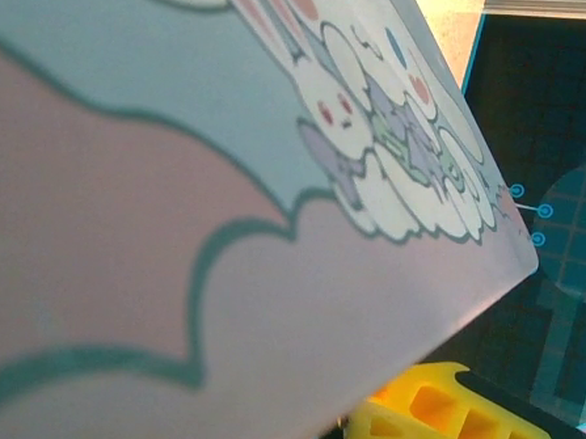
**Distance from camera to the spot at [568, 328]: does it exceed 300 mm? Answer yes or no.**
yes

**The spot at [526, 416] and the spot at [556, 39]: which is further from the camera?**
the spot at [556, 39]

**Give me the direct distance from the spot at [568, 328] to the spot at [581, 260]. A rough figure will do.**
85 mm

**From the camera, how far is the spot at [488, 64]? A rough figure will do.**
701 mm

**Compute the depth of the spot at [487, 126] in camera coordinates. A rough figure will do.**
688 mm

**Where along the depth axis is the spot at [540, 177], counting from the camera? A rough figure will do.**
648 mm

**Compute the norm of the vector from the spot at [540, 177] to the spot at [526, 416]. A rough figure will do.**
588 mm

